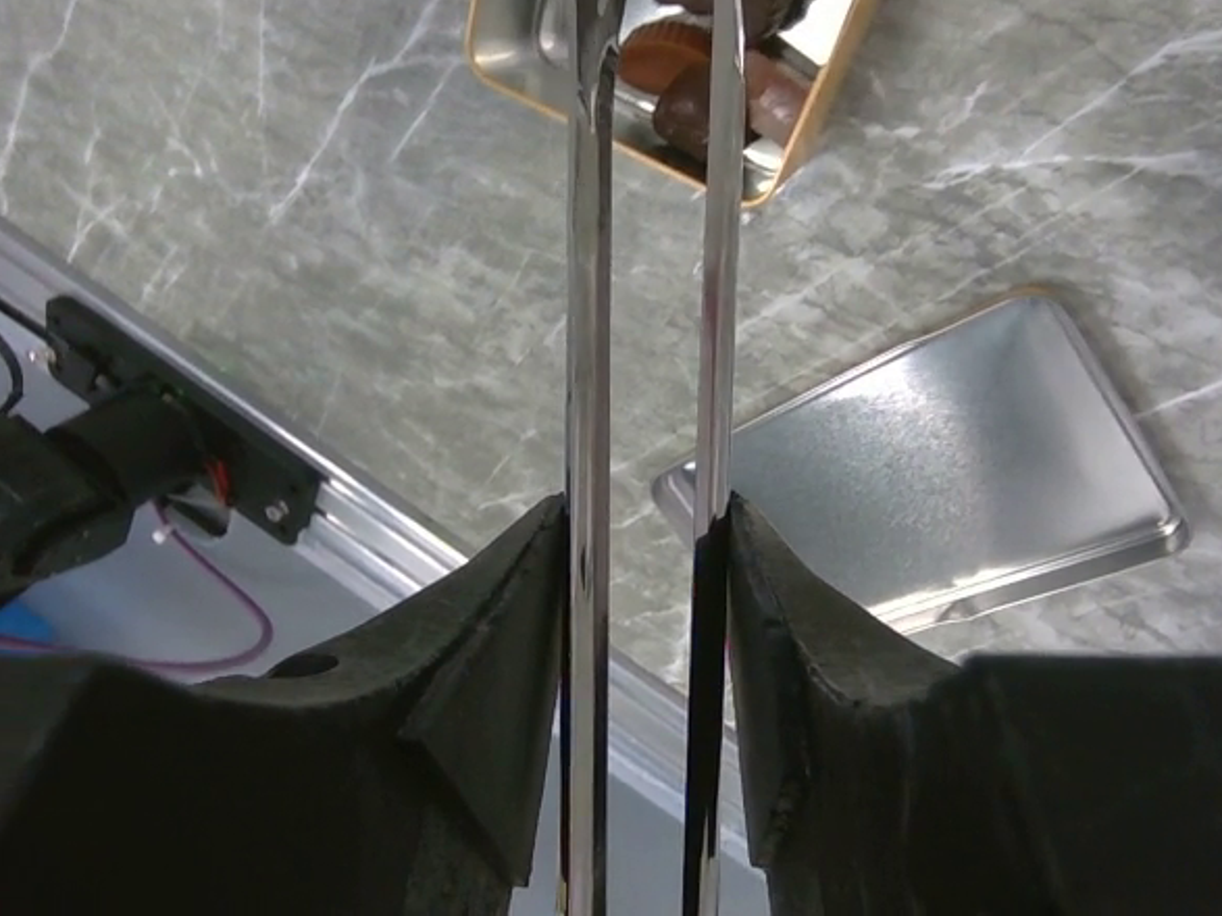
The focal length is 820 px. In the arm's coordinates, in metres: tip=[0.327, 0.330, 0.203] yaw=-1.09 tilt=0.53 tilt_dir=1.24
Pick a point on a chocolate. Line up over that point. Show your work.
Chocolate: pixel (667, 46)
Spot straight below the gripper: (854, 234)
Error right in the picture: about -0.063 m
Error up in the picture: about 0.065 m
Picture right, in the arm's axes = (cos(yaw), sin(yaw)) = (cos(-1.09), sin(-1.09)) = (0.462, -0.887)
Picture up, in the arm's axes = (-sin(yaw), cos(yaw)) = (0.887, 0.462)
Move = error right * picture right + error up * picture up = -0.063 * (0.462, -0.887) + 0.065 * (0.887, 0.462) = (0.029, 0.086) m
Goal = tip + move = (0.327, 0.330) + (0.029, 0.086) = (0.356, 0.416) m
Distance to move = sqrt(0.029^2 + 0.086^2) = 0.091 m
Lined up to begin with (within 0.02 m)? 0.091 >= 0.02, so no
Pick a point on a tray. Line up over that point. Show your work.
Tray: pixel (973, 473)
Spot straight below the gripper: (854, 234)
Error right in the picture: about 0.057 m
Error up in the picture: about -0.092 m
Picture right, in the arm's axes = (cos(yaw), sin(yaw)) = (cos(-1.09), sin(-1.09)) = (0.462, -0.887)
Picture up, in the arm's axes = (-sin(yaw), cos(yaw)) = (0.887, 0.462)
Move = error right * picture right + error up * picture up = 0.057 * (0.462, -0.887) + (-0.092) * (0.887, 0.462) = (-0.055, -0.093) m
Goal = tip + move = (0.327, 0.330) + (-0.055, -0.093) = (0.272, 0.237) m
Distance to move = sqrt((-0.055)^2 + (-0.093)^2) = 0.108 m
Lined up to begin with (within 0.02 m)? 0.108 >= 0.02, so no
